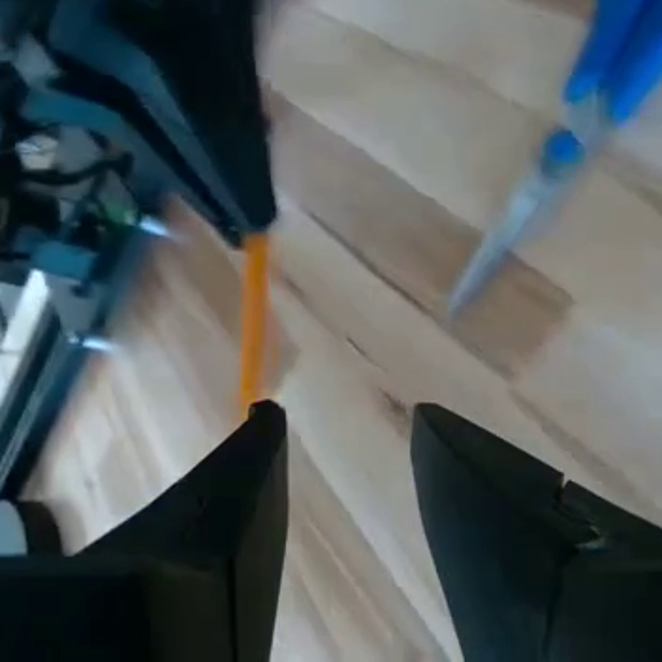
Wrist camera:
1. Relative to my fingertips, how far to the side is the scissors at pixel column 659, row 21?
0.107 metres to the right
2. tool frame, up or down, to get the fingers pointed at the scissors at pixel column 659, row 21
up
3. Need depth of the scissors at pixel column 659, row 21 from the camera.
0.200 metres
